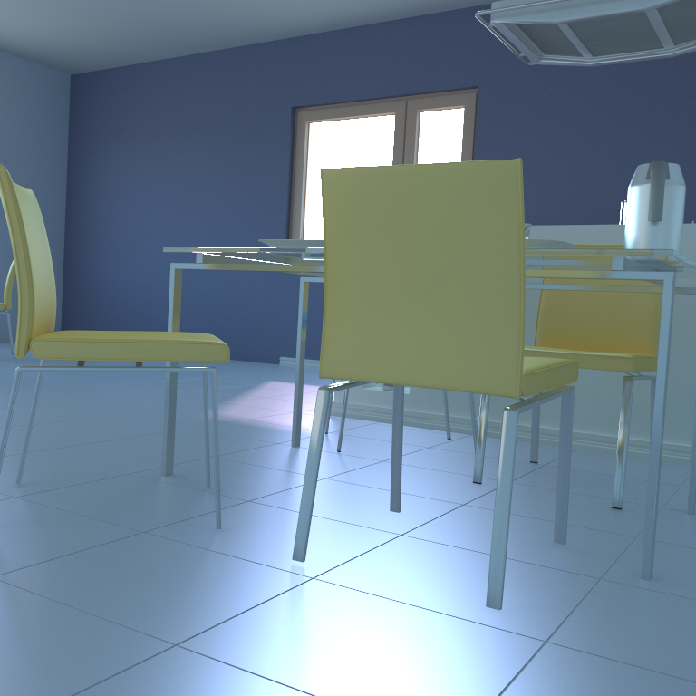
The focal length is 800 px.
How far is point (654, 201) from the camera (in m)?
1.73
